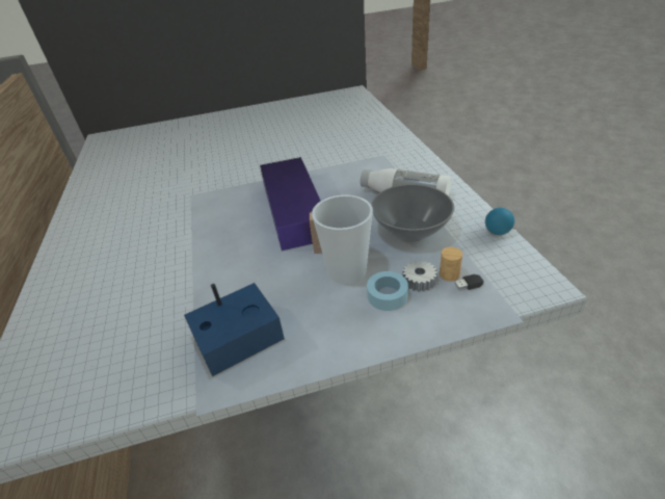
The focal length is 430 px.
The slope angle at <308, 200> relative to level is 0 deg.
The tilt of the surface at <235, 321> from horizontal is 0 deg.
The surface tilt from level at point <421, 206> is 50 deg.
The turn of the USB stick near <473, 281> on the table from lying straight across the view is 13 deg.
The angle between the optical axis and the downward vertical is 51 deg.
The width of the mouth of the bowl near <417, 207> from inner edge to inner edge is 11 centimetres.
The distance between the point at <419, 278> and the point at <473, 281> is 7 centimetres.
